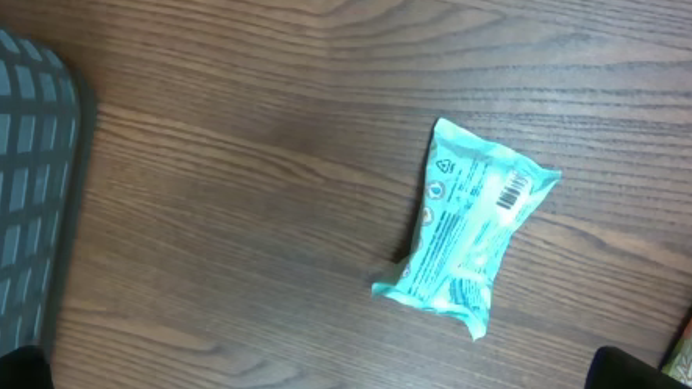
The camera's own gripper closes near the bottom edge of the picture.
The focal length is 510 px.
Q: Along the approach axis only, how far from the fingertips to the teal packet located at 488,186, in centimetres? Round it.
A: 23
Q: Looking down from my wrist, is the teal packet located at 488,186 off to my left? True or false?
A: false
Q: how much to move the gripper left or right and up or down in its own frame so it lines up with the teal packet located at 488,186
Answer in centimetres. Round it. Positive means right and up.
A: [12, -7]
